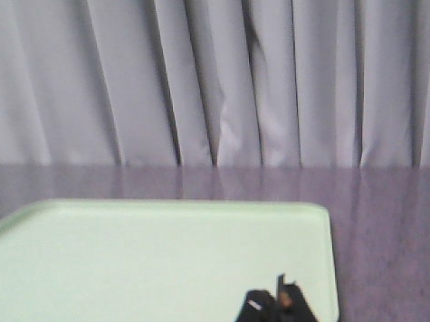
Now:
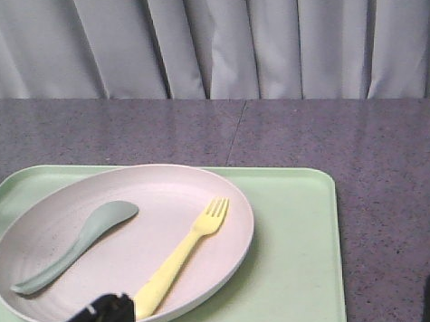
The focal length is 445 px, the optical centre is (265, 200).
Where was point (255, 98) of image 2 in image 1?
[258, 165]
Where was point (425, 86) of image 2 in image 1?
[411, 157]
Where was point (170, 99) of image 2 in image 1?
[180, 165]
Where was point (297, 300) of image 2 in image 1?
hidden
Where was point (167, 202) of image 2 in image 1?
[172, 226]
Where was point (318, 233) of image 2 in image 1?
[312, 250]
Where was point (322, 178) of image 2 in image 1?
[319, 214]
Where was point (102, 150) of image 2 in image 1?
[114, 195]
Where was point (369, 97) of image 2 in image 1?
[362, 166]
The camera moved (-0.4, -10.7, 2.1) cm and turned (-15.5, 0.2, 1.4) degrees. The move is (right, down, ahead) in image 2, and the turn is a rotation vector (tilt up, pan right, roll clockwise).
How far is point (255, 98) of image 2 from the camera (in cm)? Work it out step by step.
Match in image 1: (258, 165)
Lens distortion: small
With the camera's turn undone = (258, 165) rotated by (15.5, -0.2, -1.4) degrees = (254, 38)
Parallax in y = 38 - 98 = -60 px
Pixels from centre = 38 - 200 = -162 px
Depth = (focal length * move down - pixels from centre * move ahead) / parallax = (445 * (-10.7) - (-162) * 2.1) / (-60) = (-4761.5 - (-340.2)) / (-60) = -4421.3 / (-60) = 73.7 cm
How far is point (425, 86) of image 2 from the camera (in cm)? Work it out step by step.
Match in image 1: (411, 157)
Lens distortion: small
With the camera's turn undone = (411, 157) rotated by (15.5, -0.2, -1.4) degrees = (416, 25)
Parallax in y = 25 - 86 = -61 px
Pixels from centre = 25 - 200 = -175 px
Depth = (focal length * move down - pixels from centre * move ahead) / parallax = (445 * (-10.7) - (-175) * 2.1) / (-61) = (-4761.5 - (-367.5)) / (-61) = -4394 / (-61) = 72.0 cm
